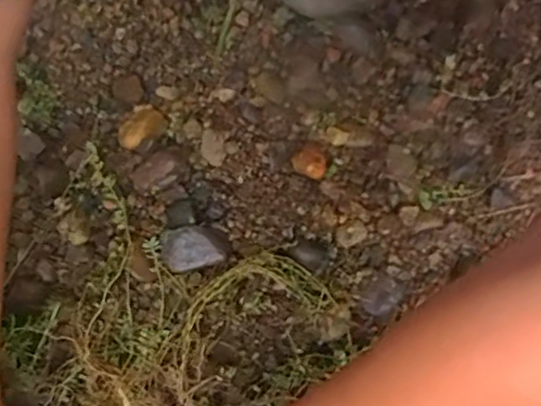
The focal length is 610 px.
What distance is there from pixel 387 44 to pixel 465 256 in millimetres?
201

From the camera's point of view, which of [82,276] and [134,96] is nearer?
[82,276]

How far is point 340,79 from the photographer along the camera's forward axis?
0.55m

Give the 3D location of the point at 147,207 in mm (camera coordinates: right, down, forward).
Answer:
(-104, 4, 502)

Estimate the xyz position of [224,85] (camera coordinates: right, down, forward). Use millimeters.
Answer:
(-42, -101, 534)

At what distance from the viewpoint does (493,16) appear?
1.882 ft

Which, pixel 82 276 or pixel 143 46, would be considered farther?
pixel 143 46

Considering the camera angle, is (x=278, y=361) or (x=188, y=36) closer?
(x=278, y=361)

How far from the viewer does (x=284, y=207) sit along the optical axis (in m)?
0.52

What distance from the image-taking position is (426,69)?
557 millimetres

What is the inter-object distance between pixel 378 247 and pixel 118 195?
0.22m

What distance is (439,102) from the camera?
1.787 ft

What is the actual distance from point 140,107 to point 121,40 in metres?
0.07

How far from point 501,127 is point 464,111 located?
34 mm

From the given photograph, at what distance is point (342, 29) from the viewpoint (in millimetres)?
553

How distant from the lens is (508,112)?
54.8 cm

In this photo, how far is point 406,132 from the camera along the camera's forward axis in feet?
1.77

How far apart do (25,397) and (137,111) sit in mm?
254

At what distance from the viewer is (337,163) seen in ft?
1.74

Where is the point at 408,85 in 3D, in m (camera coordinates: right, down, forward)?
(0.118, -0.101, 0.550)

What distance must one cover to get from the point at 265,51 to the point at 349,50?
74 millimetres
